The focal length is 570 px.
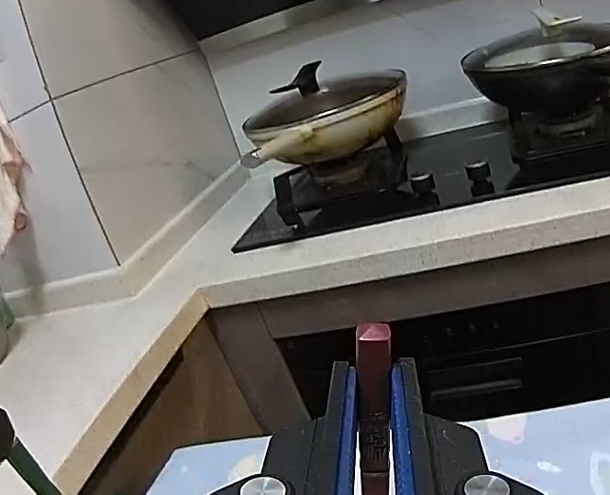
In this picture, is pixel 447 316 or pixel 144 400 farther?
pixel 447 316

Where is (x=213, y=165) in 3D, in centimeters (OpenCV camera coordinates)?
(-21.5, -18.9, 130.5)

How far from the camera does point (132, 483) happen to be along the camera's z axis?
2.166 ft

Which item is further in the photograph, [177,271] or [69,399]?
[177,271]

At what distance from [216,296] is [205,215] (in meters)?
0.354

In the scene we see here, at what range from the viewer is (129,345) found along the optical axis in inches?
30.81

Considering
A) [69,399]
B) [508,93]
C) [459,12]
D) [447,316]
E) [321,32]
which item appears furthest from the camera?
[321,32]

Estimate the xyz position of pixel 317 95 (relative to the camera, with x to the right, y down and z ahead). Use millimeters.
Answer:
(20, -273, 1003)

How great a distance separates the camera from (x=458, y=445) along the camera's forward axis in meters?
0.093

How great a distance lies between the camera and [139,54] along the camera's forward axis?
3.552ft

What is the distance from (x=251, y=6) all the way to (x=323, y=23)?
171 millimetres

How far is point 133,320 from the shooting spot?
33.67 inches

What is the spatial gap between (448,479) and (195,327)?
0.830 m

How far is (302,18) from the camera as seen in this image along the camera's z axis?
1200 mm

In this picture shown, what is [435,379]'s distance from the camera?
0.876 m

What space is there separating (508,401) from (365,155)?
522 mm

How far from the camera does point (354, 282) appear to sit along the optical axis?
0.816 m

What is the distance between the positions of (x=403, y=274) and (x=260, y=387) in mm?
348

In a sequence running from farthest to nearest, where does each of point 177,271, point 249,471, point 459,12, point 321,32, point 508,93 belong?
1. point 321,32
2. point 459,12
3. point 177,271
4. point 508,93
5. point 249,471

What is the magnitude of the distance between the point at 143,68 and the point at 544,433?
0.996 meters

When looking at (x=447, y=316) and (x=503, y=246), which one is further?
(x=447, y=316)

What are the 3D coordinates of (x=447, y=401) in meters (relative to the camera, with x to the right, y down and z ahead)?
(0.230, 0.256, 0.892)

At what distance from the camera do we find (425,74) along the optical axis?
122.6 cm
